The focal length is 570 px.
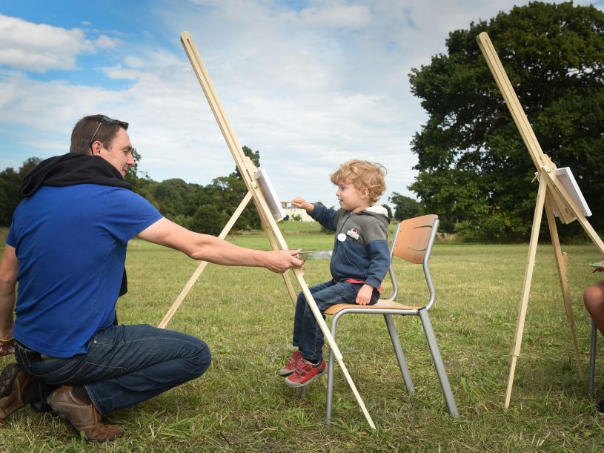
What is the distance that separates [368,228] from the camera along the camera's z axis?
11.0 ft

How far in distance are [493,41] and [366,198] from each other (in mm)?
22584

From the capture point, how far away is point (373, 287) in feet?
10.3

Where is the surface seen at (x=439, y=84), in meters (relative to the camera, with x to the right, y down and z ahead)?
(5.88, -6.09, 24.07)

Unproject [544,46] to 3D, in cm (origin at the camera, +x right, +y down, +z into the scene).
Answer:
(1005, -747, 2311)

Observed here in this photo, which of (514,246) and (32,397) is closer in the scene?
(32,397)

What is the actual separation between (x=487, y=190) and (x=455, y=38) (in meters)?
6.97

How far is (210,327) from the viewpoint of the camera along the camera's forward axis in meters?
5.49

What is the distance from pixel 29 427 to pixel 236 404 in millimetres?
1059

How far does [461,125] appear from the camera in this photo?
1006 inches

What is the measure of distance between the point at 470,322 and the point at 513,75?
20296mm

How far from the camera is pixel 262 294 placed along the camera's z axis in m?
7.83

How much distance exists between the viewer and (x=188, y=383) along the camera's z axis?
3680mm

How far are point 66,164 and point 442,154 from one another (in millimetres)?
23904

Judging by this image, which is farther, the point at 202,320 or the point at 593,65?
the point at 593,65

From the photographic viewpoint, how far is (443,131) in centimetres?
2550

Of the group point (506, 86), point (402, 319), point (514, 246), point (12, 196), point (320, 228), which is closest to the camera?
point (506, 86)

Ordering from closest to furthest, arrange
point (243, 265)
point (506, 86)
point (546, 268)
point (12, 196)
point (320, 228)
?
point (243, 265) → point (506, 86) → point (546, 268) → point (12, 196) → point (320, 228)

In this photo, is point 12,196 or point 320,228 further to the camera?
point 320,228

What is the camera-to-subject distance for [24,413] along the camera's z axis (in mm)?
3112

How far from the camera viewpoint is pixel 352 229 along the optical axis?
133 inches

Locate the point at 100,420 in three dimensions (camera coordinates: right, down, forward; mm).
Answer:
(-984, 950, 2817)

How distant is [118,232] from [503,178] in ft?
78.1
